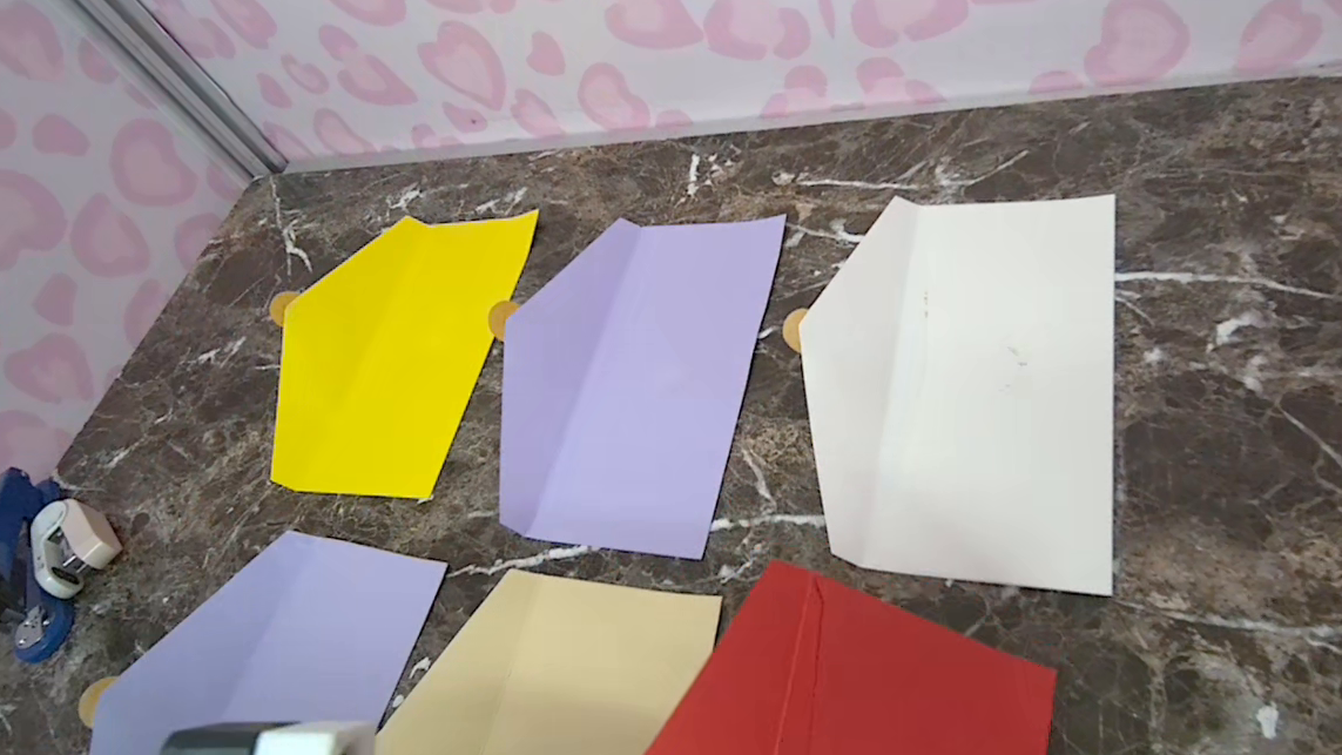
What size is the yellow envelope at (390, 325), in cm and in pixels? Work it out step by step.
Real span ~ 20.8 cm
Endpoints: (323, 491), (431, 225)
Span in the image = sqrt((431 - 323)**2 + (491 - 225)**2) = 287 px
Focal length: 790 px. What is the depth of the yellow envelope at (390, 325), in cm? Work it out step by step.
Distance from the camera = focal length * real span / span in the image = 790 * 20.8 / 287 = 57.3 cm
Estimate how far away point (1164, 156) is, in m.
0.458
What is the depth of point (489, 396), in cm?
51.4
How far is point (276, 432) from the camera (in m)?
0.526
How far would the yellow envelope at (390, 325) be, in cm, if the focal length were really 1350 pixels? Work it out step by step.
Distance from the camera = focal length * real span / span in the image = 1350 * 20.8 / 287 = 97.8 cm
